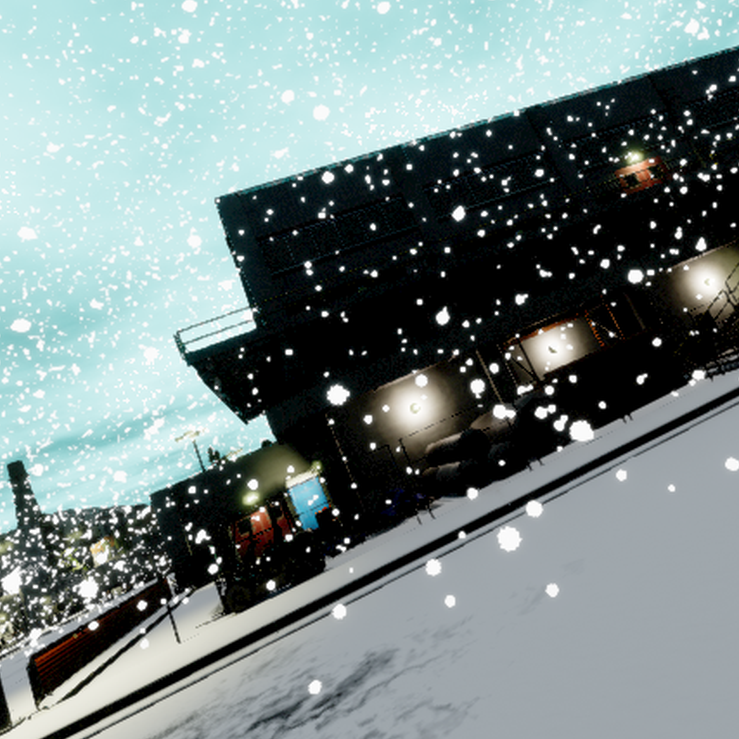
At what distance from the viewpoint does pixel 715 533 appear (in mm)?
5725

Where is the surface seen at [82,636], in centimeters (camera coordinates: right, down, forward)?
(-811, 749, 1713)

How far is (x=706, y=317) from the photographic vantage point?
25320 mm

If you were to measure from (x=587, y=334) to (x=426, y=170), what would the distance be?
10826mm

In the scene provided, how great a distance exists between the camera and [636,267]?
24.2 metres

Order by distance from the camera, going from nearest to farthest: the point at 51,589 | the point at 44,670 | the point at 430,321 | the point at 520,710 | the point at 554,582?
the point at 520,710 → the point at 554,582 → the point at 44,670 → the point at 430,321 → the point at 51,589

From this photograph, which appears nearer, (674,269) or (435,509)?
(435,509)

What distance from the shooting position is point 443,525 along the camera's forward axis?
1237 centimetres

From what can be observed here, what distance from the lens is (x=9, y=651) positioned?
50139mm

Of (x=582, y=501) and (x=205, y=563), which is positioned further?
(x=205, y=563)

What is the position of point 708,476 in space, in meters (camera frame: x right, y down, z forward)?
(4.86, 1.51, 7.74)

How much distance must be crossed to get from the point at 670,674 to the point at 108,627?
19.3 m

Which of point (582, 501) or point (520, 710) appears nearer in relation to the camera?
point (520, 710)

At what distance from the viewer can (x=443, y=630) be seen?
6.75 m

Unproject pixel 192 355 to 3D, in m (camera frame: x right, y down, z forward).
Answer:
(-6.03, -0.58, 19.65)

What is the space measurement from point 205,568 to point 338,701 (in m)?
23.6

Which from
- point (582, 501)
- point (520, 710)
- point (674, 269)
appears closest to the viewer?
point (520, 710)

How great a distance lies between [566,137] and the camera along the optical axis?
88.3ft

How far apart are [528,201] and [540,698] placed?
81.9ft

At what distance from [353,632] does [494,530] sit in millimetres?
3627

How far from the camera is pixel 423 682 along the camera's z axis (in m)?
5.59

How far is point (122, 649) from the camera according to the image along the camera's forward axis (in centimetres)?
1705

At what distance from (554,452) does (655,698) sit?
14.3 m
